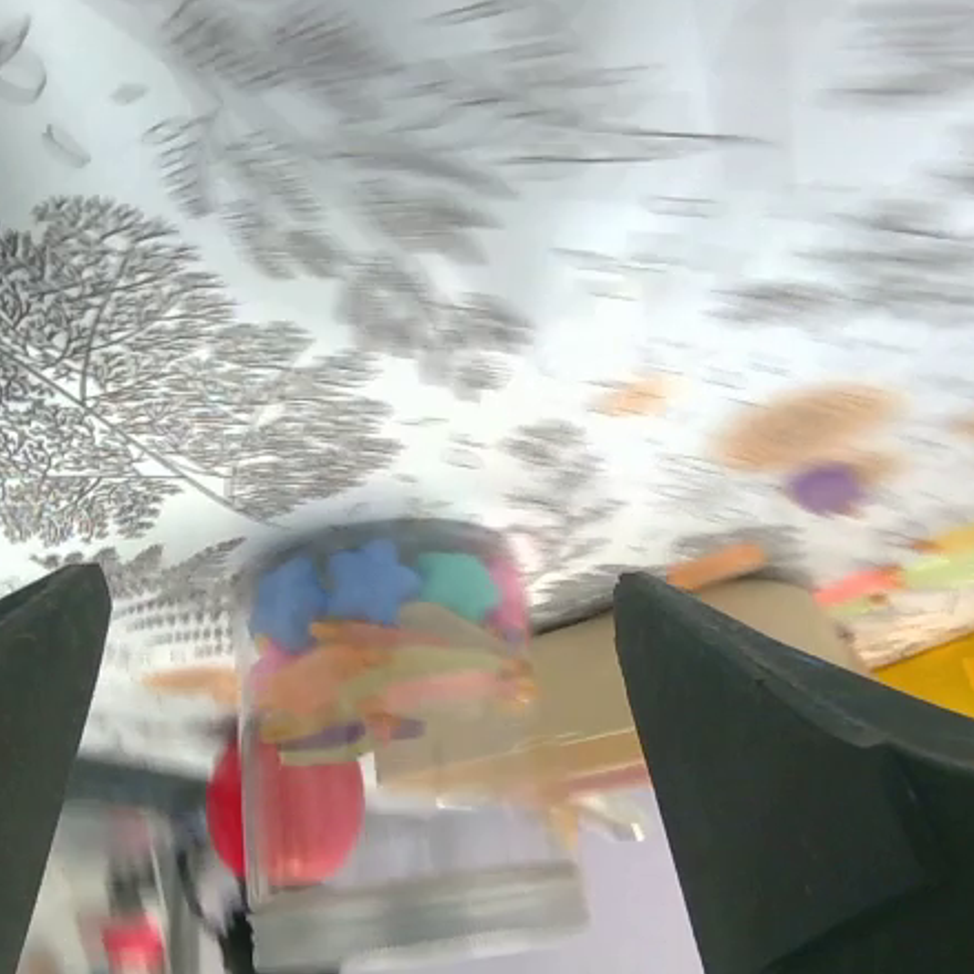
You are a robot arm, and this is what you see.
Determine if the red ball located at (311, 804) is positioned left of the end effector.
yes

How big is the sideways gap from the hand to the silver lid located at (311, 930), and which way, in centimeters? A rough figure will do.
left 1 cm

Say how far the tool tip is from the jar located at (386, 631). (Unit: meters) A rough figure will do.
0.07 m

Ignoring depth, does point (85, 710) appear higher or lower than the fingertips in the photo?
lower

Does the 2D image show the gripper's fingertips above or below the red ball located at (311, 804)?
above

